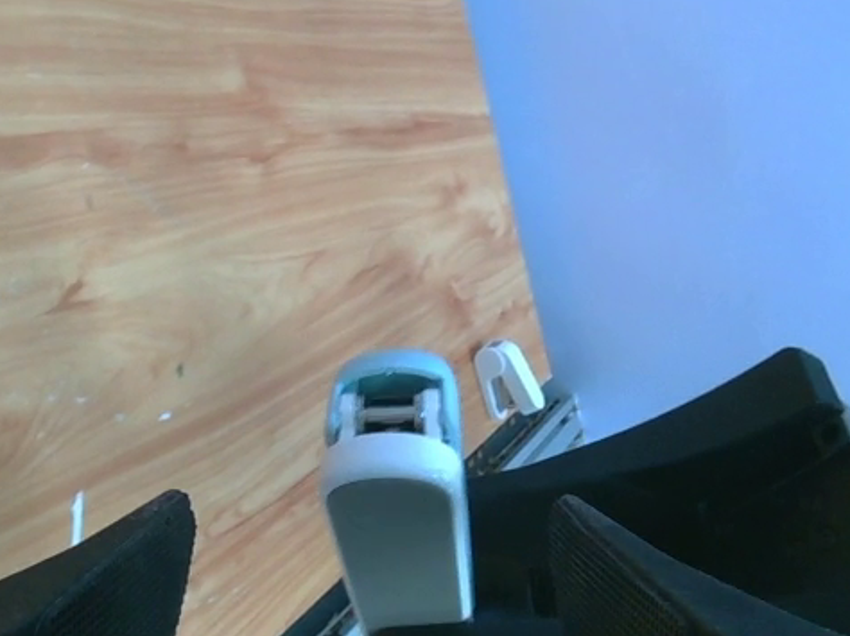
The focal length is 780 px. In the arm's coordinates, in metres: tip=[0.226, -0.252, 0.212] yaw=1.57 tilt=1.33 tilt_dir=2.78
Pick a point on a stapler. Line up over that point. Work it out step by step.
Stapler: pixel (755, 541)
Where the gripper would land: (359, 508)
Error right in the image ≈ 0.101 m
Error up in the image ≈ 0.000 m
Image right, in the arm's axes = (cos(yaw), sin(yaw)) = (cos(1.57), sin(1.57)) = (0.001, 1.000)
Image up, in the arm's axes = (-sin(yaw), cos(yaw)) = (-1.000, 0.001)
Move = error right × image right + error up × image up = 0.101 × (0.001, 1.000) + 0.000 × (-1.000, 0.001) = (0.000, 0.101) m
Goal = tip + move = (0.226, -0.252) + (0.000, 0.101) = (0.226, -0.151) m
Distance to move = √(0.000² + 0.101²) = 0.101 m
Lined up before moving (within 0.02 m)? 0.101 ≥ 0.02, so no
